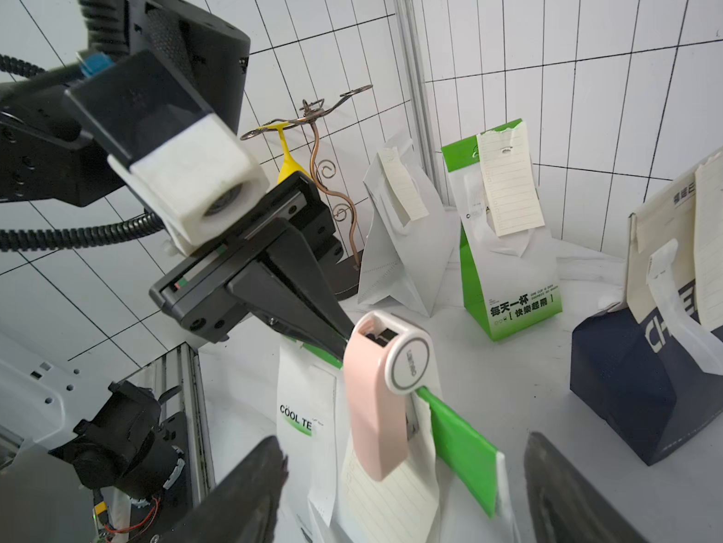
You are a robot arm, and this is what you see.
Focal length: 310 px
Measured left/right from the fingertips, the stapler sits 0.4 in to the left.
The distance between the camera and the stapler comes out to 5.0 in.
